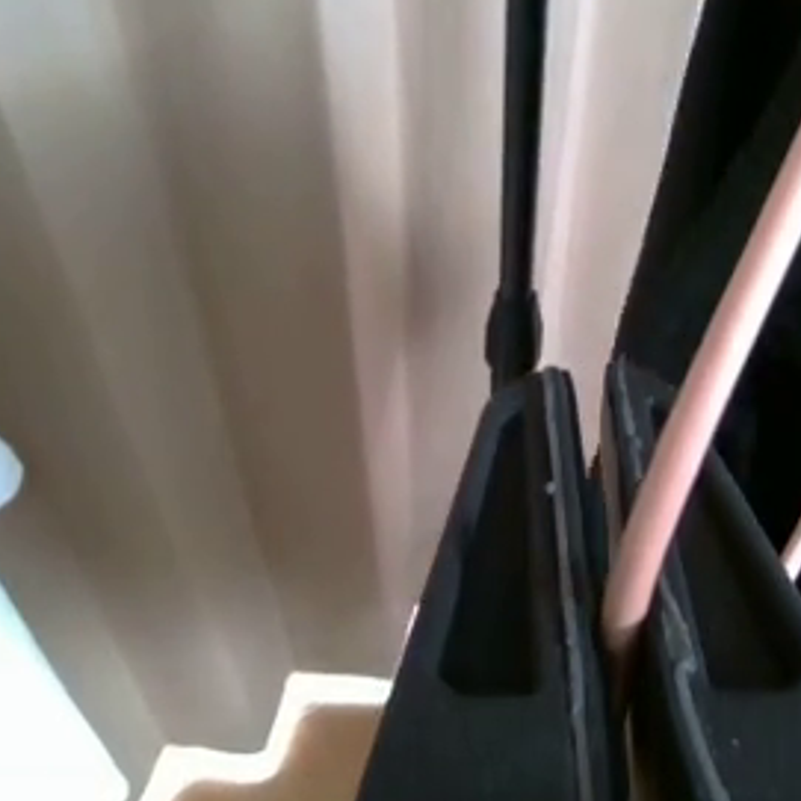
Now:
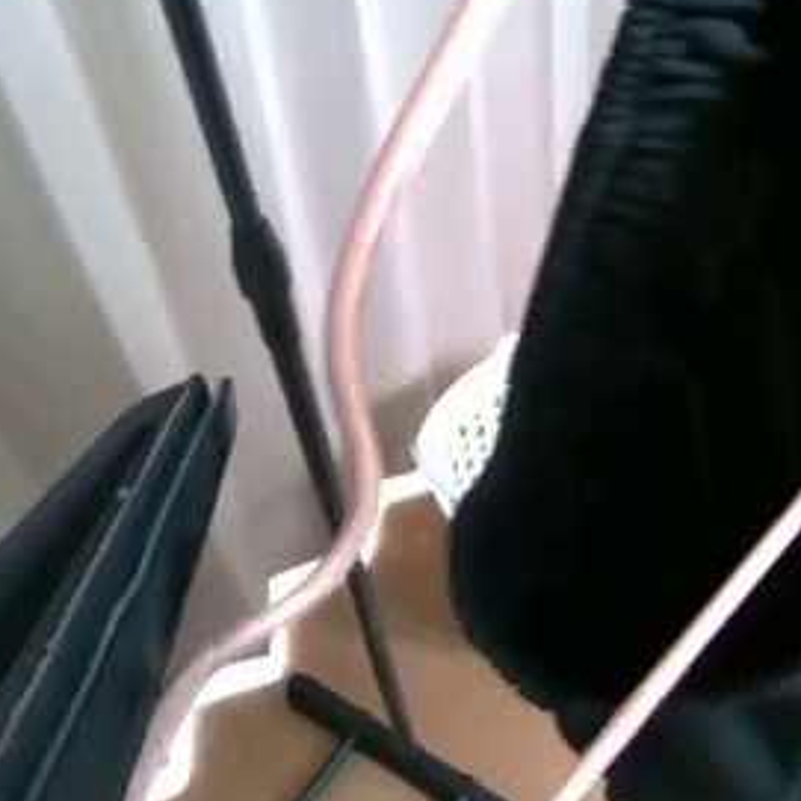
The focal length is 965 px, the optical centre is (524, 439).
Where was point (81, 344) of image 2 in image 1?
[318, 345]
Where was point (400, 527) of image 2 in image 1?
hidden
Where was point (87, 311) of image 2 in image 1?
[333, 317]
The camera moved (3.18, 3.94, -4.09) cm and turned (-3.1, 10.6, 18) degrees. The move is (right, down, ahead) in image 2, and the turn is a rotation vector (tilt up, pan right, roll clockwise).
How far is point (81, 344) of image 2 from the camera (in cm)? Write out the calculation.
Match in image 1: (318, 345)
Lens distortion: small
With the camera's turn undone = (318, 345) rotated by (3.1, -10.6, -18) degrees = (93, 387)
Disparity in y = 387 - 344 = 43 px
Pixels from centre = 387 - 439 = -52 px
Depth = (focal length * move down - pixels from centre * move ahead) / disparity = (965 * 3.94 - (-52) * (-4.09)) / 43 = (3802.1 - 212.68) / 43 = 3589.42 / 43 = 83.5 cm
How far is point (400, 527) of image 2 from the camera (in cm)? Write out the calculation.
Match in image 1: hidden, so can't triangulate
Estimated depth ≈ 144.8 cm
